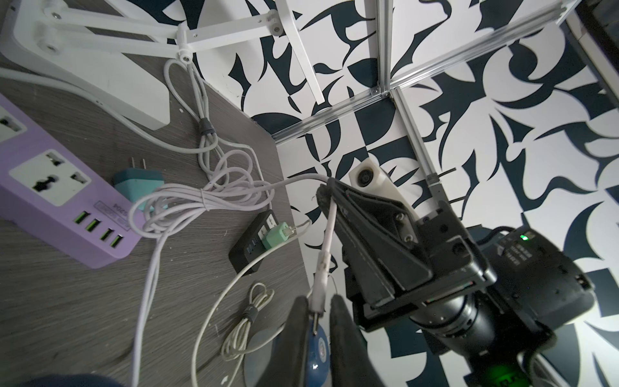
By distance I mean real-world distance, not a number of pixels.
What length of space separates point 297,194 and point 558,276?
0.679 meters

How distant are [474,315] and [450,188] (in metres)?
0.547

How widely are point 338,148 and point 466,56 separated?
0.451m

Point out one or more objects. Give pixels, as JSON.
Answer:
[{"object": "navy grinder", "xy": [316, 352]}, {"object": "white cable", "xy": [329, 231]}]

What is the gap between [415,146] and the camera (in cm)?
64.6

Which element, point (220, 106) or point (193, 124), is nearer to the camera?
point (193, 124)

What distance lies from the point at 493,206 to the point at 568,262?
54.2cm

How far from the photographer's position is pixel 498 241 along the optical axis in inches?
7.17

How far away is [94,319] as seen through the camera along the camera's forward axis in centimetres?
18.8

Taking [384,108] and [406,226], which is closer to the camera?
[406,226]

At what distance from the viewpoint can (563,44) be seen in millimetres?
587

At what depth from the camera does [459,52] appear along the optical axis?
63.8cm

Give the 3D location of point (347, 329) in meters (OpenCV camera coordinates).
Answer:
(0.011, 0.045, 0.073)

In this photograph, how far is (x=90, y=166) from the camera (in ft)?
0.725

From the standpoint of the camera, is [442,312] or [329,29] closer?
[442,312]

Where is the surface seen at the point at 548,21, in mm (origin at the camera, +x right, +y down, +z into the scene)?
(641, -422, 590)

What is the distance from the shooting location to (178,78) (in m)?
0.389

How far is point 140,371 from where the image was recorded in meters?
0.207
